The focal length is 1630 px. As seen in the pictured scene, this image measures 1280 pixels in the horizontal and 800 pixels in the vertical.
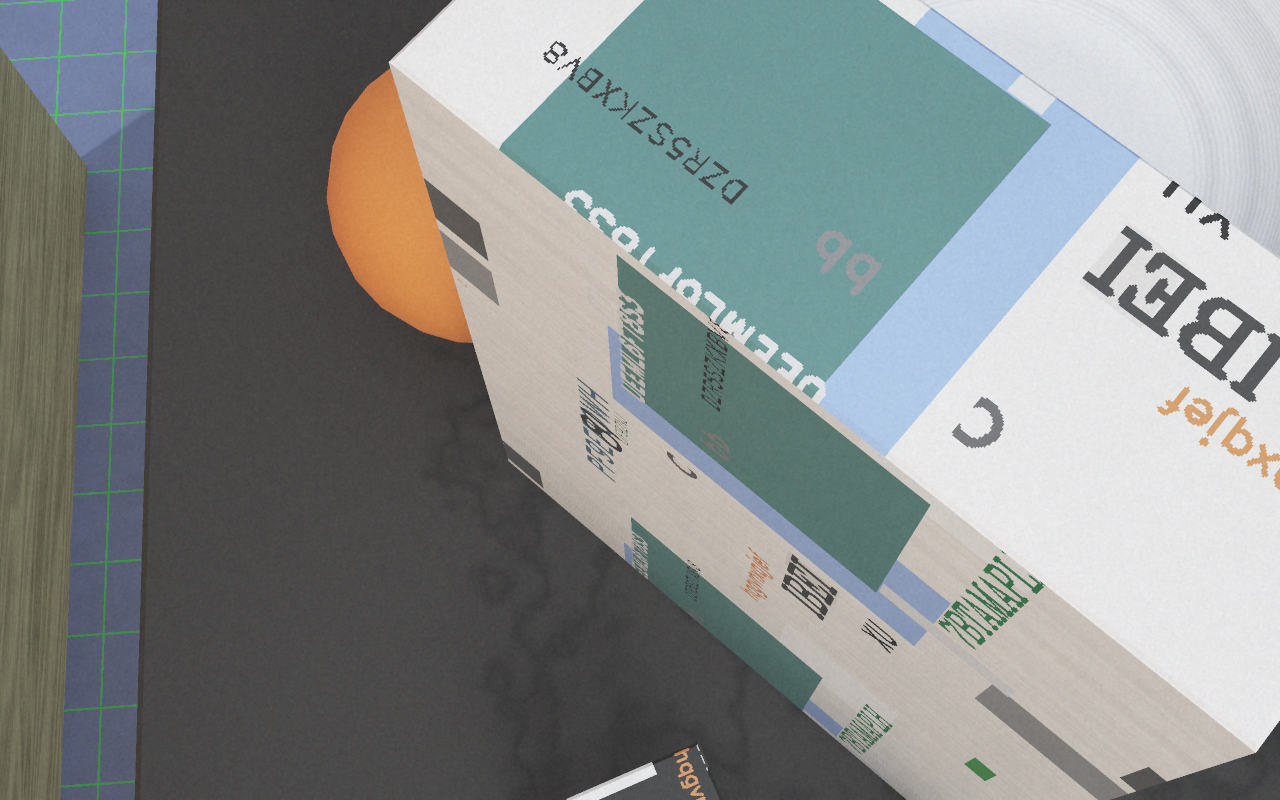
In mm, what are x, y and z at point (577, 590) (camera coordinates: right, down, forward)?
(-16, 49, 417)

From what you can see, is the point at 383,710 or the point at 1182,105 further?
the point at 1182,105

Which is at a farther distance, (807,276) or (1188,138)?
(1188,138)

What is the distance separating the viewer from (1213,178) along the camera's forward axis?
1.460 feet

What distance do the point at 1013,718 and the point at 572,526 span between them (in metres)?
0.17

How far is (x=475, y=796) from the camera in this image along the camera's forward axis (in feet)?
1.31

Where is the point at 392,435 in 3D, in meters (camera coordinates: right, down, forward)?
(-0.065, 0.009, 0.431)

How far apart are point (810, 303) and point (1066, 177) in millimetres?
41

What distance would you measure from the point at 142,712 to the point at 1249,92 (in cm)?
33.5

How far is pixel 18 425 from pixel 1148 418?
1159 mm

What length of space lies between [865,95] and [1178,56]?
0.851 feet

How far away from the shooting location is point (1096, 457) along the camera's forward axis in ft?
0.70

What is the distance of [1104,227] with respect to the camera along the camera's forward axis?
0.736 feet

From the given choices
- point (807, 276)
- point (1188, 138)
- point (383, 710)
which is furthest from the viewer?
point (1188, 138)

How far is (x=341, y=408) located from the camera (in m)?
0.43

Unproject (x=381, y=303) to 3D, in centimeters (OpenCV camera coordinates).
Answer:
(-6.4, -2.4, 40.6)

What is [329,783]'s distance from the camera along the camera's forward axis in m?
0.40

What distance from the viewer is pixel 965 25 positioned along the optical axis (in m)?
0.46

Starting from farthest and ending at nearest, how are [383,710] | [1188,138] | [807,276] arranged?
[1188,138] > [383,710] > [807,276]

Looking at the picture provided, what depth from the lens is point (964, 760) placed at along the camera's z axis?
1.052 feet

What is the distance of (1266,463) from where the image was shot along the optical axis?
214 mm

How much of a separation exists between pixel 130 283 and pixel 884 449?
129.4 centimetres
